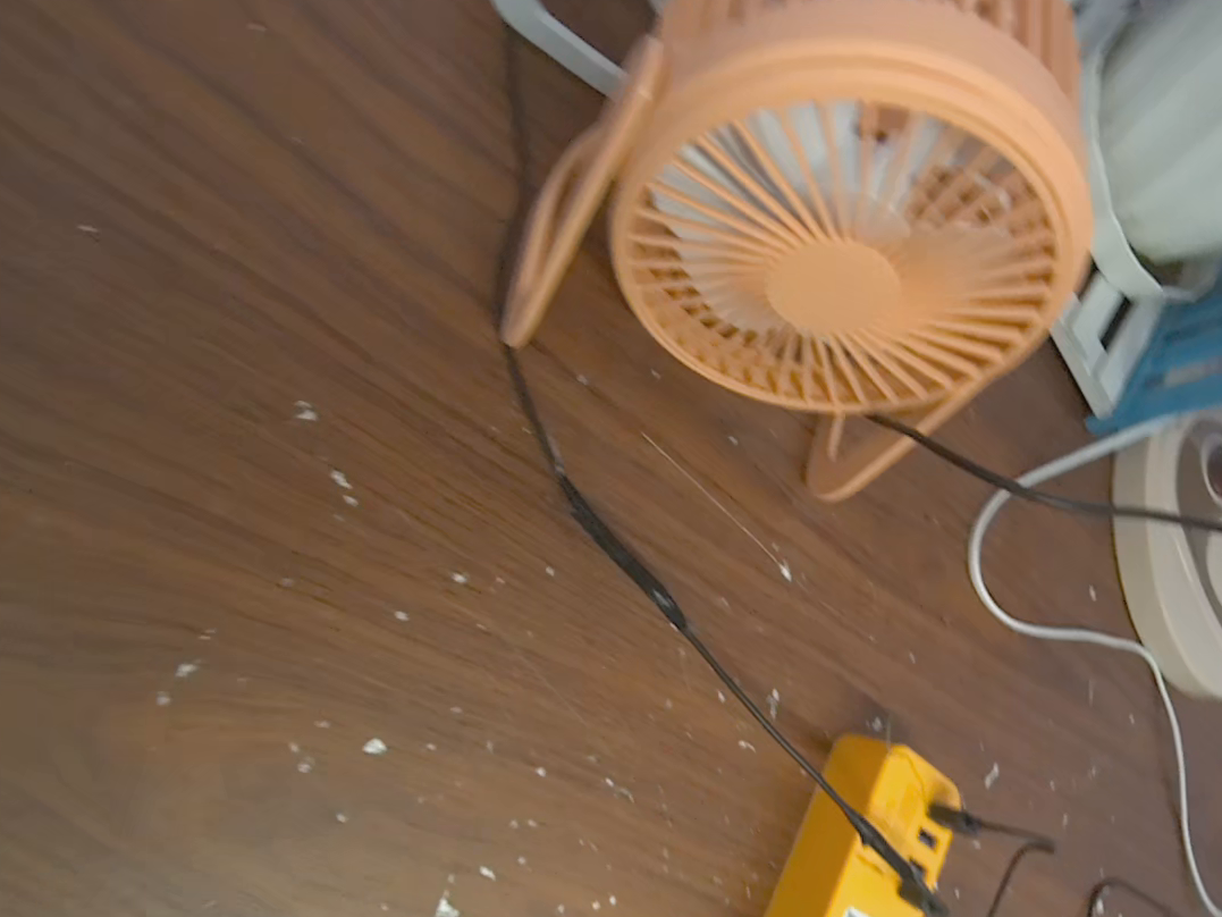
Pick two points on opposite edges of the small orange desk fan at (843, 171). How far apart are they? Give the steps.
Actual size ≈ 12.9 cm
Endpoints: (642, 43), (1062, 311)
Apparent size = √((1062 − 642)² + (311 − 43)²) = 498 px
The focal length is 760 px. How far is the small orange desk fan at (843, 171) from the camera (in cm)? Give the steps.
Depth = focal length × actual size / apparent size = 760 × 12.9 / 498 = 19.7 cm
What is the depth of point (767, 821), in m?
0.32
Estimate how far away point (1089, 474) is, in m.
0.42
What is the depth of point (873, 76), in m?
0.17
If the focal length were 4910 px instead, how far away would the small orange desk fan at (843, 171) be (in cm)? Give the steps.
Depth = focal length × actual size / apparent size = 4910 × 12.9 / 498 = 127.2 cm
